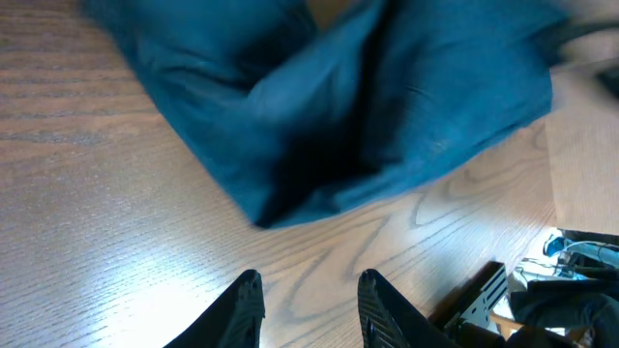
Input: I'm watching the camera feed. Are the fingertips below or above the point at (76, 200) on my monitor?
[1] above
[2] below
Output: [2] below
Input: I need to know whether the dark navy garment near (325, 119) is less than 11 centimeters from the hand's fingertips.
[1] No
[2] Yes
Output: [1] No
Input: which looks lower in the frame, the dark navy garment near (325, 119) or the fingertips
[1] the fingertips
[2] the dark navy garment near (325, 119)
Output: [1] the fingertips
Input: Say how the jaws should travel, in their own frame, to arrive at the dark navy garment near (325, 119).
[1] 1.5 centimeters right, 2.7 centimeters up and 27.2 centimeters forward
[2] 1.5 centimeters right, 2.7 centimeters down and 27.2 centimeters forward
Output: [2] 1.5 centimeters right, 2.7 centimeters down and 27.2 centimeters forward
